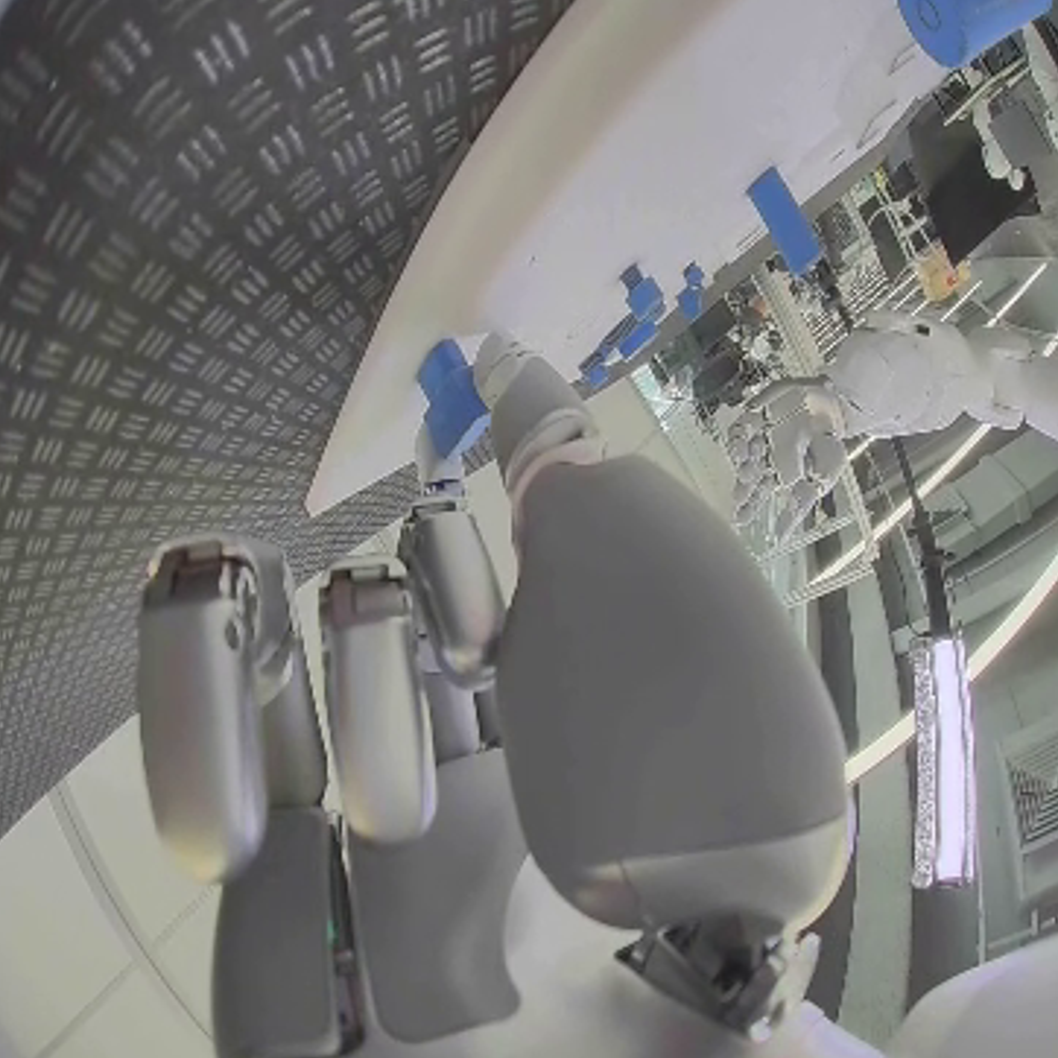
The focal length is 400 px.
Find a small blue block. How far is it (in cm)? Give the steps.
Position in the image: (457, 416)
Edge pixels: (430, 356), (467, 445)
Apparent span = sqrt((467 - 430)^2 + (445 - 356)^2) = 96 px
Physical span: about 2.6 cm
Depth = focal length * physical span / apparent span = 400 * 2.6 / 96 = 10.8 cm
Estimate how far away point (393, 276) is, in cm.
8.4
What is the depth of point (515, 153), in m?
0.063
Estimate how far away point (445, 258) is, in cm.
8.0
